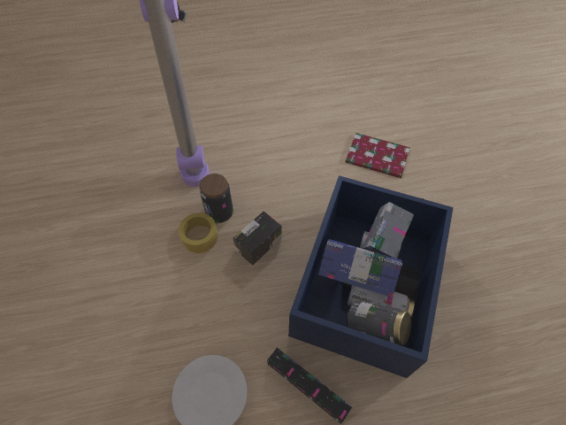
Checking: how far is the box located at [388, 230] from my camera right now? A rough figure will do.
~40 inches
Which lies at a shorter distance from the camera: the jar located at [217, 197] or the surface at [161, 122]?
the jar located at [217, 197]
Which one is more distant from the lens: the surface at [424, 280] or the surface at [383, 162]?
the surface at [383, 162]
